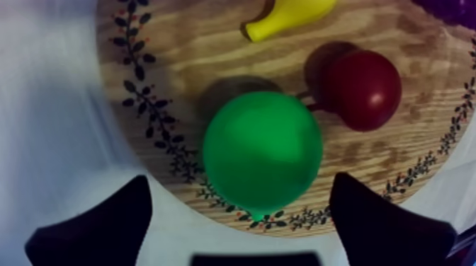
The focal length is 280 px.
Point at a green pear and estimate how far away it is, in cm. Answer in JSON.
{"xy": [262, 155], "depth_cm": 14.2}
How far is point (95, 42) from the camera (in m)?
0.152
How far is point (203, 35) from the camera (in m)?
0.161
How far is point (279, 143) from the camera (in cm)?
14.0
